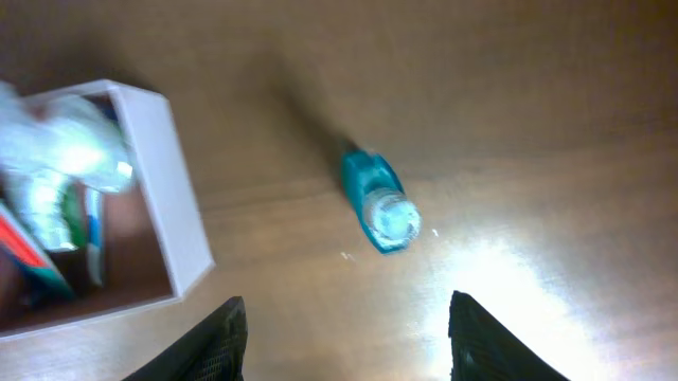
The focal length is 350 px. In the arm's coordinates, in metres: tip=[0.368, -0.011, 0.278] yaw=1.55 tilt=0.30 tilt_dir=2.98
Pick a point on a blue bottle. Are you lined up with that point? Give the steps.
Blue bottle: pixel (387, 212)
Going straight down, the gripper lands at: (326, 186)
Error right in the image ≈ 0.035 m
Error up in the image ≈ 0.006 m (measured parallel to the ground, though from here the point appears below the landing spot)
Image right, in the arm's axes = (cos(yaw), sin(yaw)) = (cos(1.55), sin(1.55)) = (0.021, 1.000)
Image up, in the arm's axes = (-sin(yaw), cos(yaw)) = (-1.000, 0.021)
Move = error right · image right + error up · image up = 0.035 · (0.021, 1.000) + 0.006 · (-1.000, 0.021) = (-0.005, 0.035) m
New position = tip + move = (0.368, -0.011) + (-0.005, 0.035) = (0.363, 0.024) m
Length of the move = √((-0.005)² + 0.035²) = 0.035 m
Lined up (within 0.02 m)? 0.035 ≥ 0.02, so no
